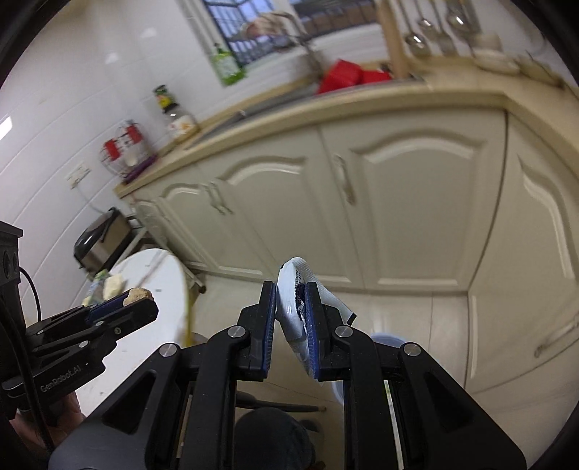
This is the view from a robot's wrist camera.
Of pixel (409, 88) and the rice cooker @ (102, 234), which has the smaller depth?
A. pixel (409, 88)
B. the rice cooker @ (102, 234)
A
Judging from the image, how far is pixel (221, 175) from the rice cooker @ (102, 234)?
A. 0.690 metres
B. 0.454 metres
A
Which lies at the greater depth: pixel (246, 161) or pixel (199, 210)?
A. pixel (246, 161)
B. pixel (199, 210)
B
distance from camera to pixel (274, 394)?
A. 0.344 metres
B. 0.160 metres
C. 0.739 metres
C
